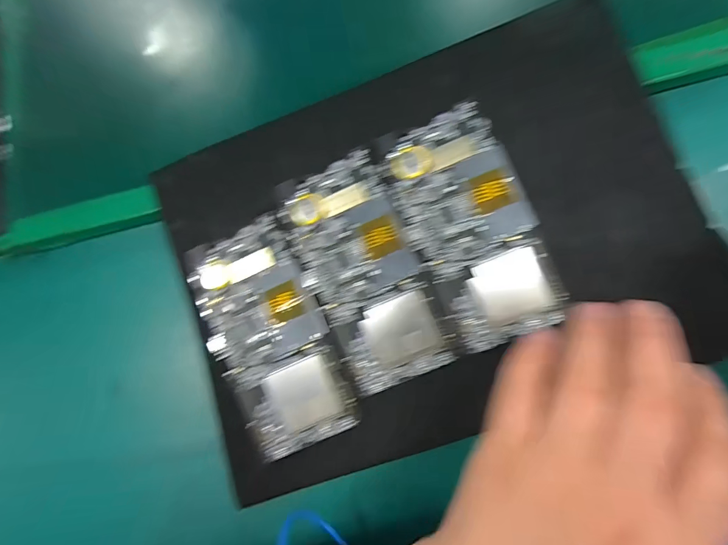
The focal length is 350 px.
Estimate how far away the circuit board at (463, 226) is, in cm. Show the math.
Endpoints: (431, 118), (534, 331)
Actual size ~ 15.4 cm
Size in the image = sqrt((534 - 431)**2 + (331 - 118)**2) = 237 px
Distance from the camera = focal length * actual size / size in the image = 350 * 15.4 / 237 = 22.7 cm
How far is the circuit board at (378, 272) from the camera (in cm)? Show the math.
Endpoints: (317, 173), (412, 378)
Actual size ~ 15.2 cm
Size in the image = sqrt((412 - 317)**2 + (378 - 173)**2) = 226 px
Distance from the camera = focal length * actual size / size in the image = 350 * 15.2 / 226 = 23.5 cm
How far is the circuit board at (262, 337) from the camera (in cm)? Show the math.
Endpoints: (221, 240), (318, 441)
Actual size ~ 15.3 cm
Size in the image = sqrt((318 - 221)**2 + (441 - 240)**2) = 223 px
Distance from the camera = focal length * actual size / size in the image = 350 * 15.3 / 223 = 24.0 cm
